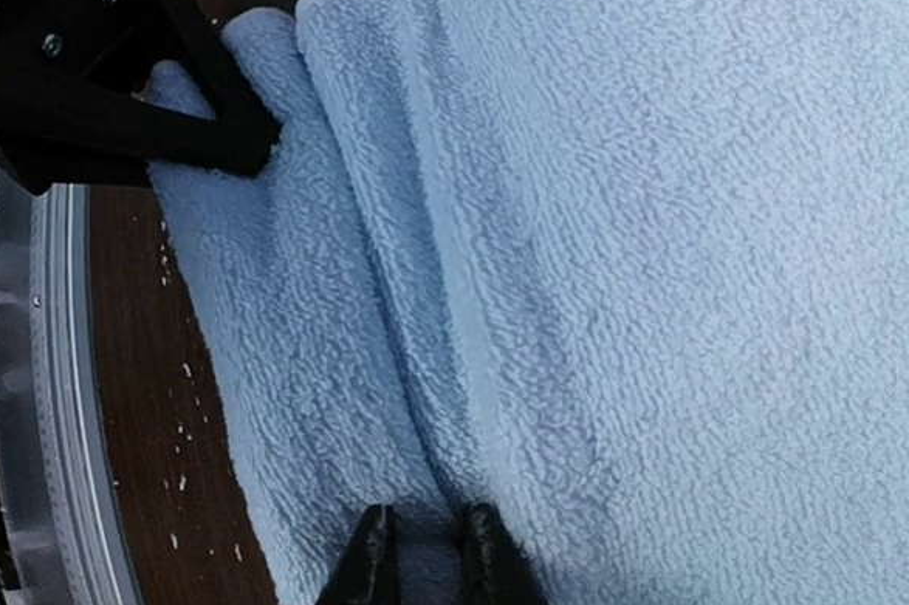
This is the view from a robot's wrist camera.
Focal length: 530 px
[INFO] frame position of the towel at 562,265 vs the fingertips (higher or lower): Higher.
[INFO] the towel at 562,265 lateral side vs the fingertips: Right.
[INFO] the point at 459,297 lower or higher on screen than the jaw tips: Higher.
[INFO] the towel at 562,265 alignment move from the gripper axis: Right 21 millimetres; up 51 millimetres.
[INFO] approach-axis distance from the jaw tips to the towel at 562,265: 12 millimetres.
